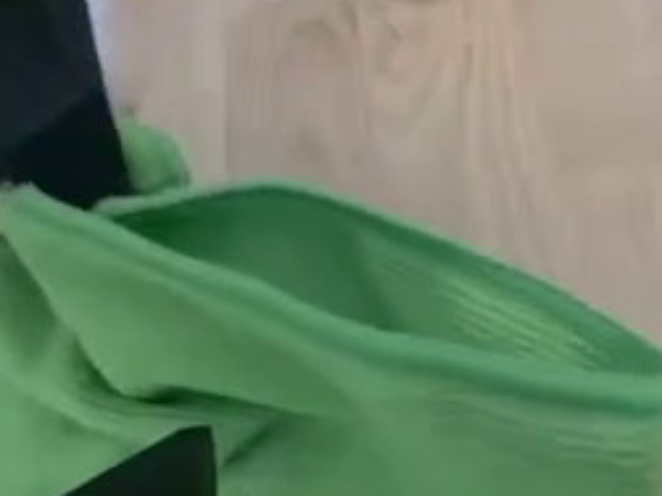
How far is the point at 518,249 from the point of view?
0.205 m

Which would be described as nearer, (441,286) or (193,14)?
(441,286)

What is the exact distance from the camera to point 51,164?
193 mm

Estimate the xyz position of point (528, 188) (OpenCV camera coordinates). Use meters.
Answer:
(0.050, -0.015, 0.213)

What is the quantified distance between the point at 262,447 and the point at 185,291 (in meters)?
0.056

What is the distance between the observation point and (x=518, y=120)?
0.226m

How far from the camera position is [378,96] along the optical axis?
254mm

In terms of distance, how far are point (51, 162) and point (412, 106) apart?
0.334ft

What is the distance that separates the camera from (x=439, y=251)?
0.541 feet

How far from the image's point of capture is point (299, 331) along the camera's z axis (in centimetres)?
15.3

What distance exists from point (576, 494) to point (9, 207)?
130 millimetres

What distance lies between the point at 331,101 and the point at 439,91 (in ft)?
0.115

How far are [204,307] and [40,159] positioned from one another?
0.185ft

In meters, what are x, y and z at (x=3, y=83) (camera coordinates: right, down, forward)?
(-0.069, -0.034, 0.186)

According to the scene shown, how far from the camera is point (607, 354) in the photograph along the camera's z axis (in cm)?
15.1

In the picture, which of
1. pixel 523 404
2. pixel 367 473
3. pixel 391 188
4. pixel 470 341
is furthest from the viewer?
pixel 391 188

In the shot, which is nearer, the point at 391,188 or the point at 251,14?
the point at 391,188

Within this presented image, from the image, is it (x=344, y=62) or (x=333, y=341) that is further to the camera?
(x=344, y=62)

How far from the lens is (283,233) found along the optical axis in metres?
0.177

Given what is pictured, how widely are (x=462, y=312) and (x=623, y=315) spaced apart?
44 mm

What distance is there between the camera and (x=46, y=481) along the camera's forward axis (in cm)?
22.7

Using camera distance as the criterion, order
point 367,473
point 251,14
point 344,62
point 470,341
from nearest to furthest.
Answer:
point 470,341, point 367,473, point 344,62, point 251,14

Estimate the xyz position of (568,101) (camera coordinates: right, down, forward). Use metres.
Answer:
(0.062, -0.038, 0.221)
